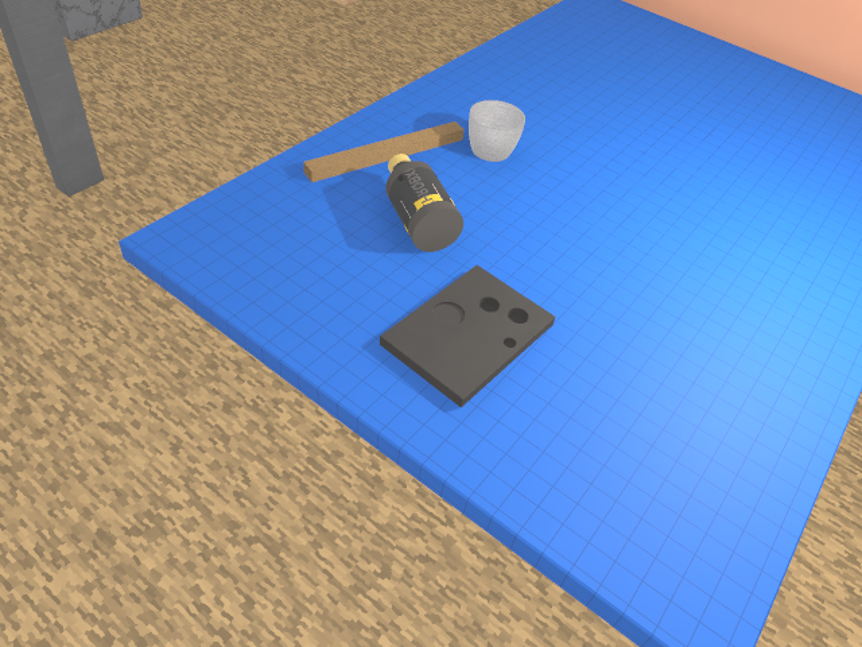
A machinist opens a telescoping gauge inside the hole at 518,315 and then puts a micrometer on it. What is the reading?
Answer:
Around 2.4 centimeters.
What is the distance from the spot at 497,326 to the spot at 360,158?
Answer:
Around 32.9 centimeters.
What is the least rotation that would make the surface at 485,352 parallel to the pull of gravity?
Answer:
Around 90°.
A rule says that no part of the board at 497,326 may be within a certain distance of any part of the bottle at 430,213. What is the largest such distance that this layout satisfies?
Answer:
Around 4.8 centimeters.
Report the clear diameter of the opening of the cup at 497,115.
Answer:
Around 7.4 centimeters.
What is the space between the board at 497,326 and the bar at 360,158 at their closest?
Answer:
Around 23.8 centimeters.
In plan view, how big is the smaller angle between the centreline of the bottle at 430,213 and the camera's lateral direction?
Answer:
Around 68°.
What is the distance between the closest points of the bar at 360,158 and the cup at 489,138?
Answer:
Around 1.1 centimeters.
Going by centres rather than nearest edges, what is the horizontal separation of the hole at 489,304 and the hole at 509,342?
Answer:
Around 5.7 centimeters.
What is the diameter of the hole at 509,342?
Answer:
Around 1.4 centimeters.
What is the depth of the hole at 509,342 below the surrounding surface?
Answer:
Around 0.8 centimeters.
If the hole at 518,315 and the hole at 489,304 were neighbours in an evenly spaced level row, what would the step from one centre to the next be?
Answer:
Around 3.4 centimeters.
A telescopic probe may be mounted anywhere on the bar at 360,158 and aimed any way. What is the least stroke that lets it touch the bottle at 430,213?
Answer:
Around 4.8 centimeters.
